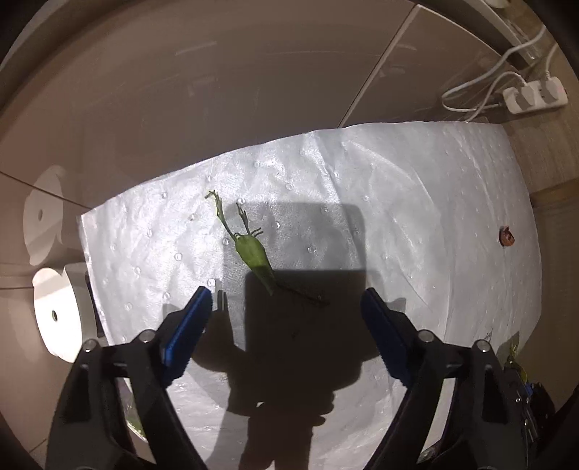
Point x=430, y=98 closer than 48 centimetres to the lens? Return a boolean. true
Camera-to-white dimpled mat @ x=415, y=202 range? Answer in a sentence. I'd estimate 15.8 centimetres.
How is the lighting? Fairly bright, with dark shadows on the mat
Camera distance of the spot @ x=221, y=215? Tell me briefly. 14.0 centimetres.
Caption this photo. An open black gripper hovers above a slender green plant-like object on a shiny, pale mat.
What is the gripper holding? Nothing
